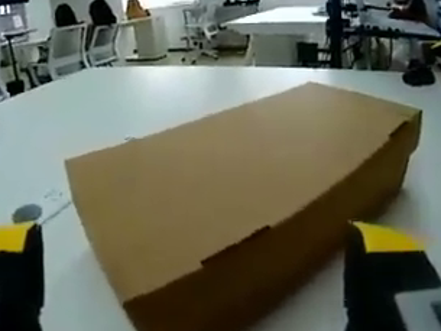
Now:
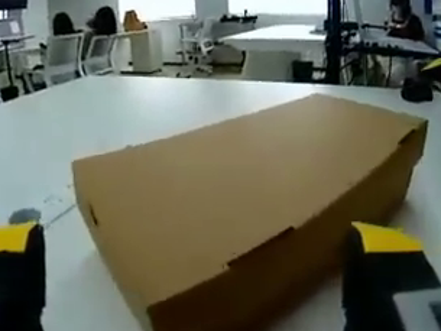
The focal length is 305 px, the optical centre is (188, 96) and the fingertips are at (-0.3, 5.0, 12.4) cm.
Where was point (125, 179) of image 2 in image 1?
[114, 178]
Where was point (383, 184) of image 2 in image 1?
[374, 176]
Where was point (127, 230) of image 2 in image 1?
[119, 226]
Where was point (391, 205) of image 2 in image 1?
[386, 194]
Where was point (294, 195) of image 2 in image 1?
[284, 186]
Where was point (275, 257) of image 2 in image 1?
[246, 257]
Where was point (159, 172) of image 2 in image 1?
[154, 167]
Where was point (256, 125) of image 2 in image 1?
[252, 115]
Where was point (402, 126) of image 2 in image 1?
[395, 117]
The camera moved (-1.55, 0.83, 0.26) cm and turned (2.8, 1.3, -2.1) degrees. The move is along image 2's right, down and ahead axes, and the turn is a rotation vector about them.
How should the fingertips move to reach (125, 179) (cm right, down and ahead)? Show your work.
In image 1: (114, 178)
Lens distortion: small
With the camera's turn undone = (114, 178) rotated by (-2.8, -1.3, 2.1) degrees = (102, 192)
Parallax in x = 102 - 125 = -23 px
Pixels from centre = 102 - 188 = -86 px
Depth = (focal length · move right - pixels from centre · move ahead) / parallax = (305 · (-1.55) - (-86) · 0.26) / (-23) = (-472.75 - (-22.36)) / (-23) = -450.39 / (-23) = 19.6 cm
Right of the camera ≈ -4.3 cm
Down from the camera ≈ 5.6 cm
Offset = (right, down, depth) - fingertips = (-4.3, 5.6, 19.6) - (-0.3, 5.0, 12.4) = (-4.0, 0.6, 7.2) cm
Would closing now pinch that exact spot? no
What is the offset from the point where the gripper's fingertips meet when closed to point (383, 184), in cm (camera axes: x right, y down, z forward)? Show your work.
In image 1: (374, 176)
Lens distortion: too large to triangulate
Estimated depth ≈ 19.5 cm
Right of the camera ≈ 15.2 cm
Down from the camera ≈ 6.9 cm
Offset = (right, down, depth) - fingertips = (15.2, 6.9, 19.5) - (-0.3, 5.0, 12.4) = (15.5, 1.9, 7.1) cm
Would closing now pinch that exact spot? no
